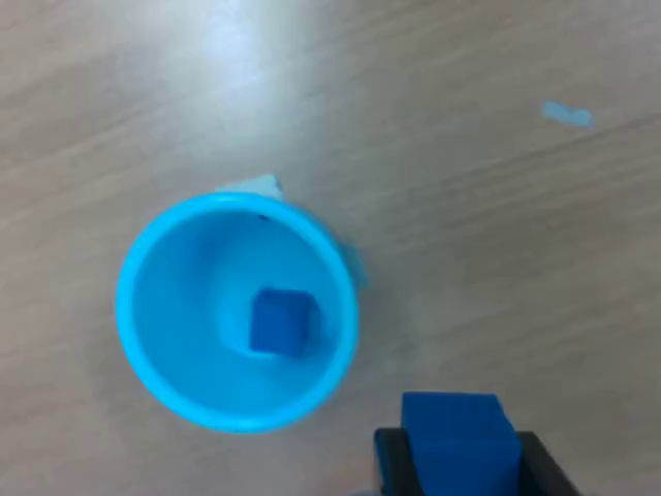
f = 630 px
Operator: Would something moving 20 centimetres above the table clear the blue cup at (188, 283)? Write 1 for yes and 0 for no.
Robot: 1
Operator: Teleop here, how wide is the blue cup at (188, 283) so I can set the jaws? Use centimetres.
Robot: roughly 10 centimetres
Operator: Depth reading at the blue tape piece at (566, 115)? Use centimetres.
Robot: It's roughly 30 centimetres from the lens.
